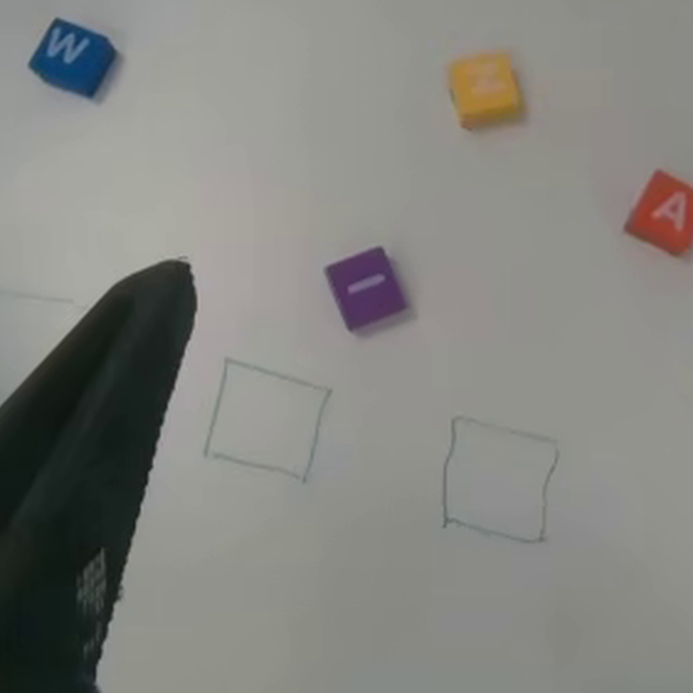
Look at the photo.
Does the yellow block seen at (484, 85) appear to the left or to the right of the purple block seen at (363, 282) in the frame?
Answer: right
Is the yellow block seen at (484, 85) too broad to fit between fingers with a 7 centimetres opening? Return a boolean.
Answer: false
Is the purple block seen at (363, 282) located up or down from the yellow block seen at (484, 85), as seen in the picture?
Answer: down
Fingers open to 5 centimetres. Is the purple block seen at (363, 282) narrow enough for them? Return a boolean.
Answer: true
